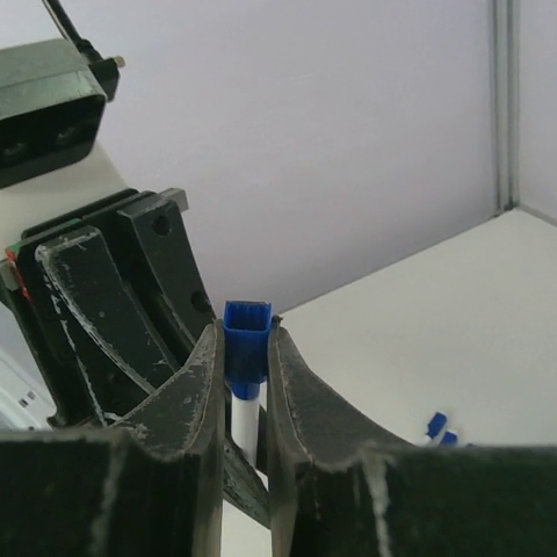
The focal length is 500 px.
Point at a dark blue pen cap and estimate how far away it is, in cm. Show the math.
Position in the image: (247, 316)
Edge pixels: (242, 398), (248, 302)
Span in the image = √((248 − 242)² + (398 − 302)²) = 96 px
Physical span ≈ 2.8 cm
Depth = focal length × physical span / span in the image = 500 × 2.8 / 96 = 14.6 cm
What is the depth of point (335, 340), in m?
0.740
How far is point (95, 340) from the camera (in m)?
0.174
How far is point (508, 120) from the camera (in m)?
0.829
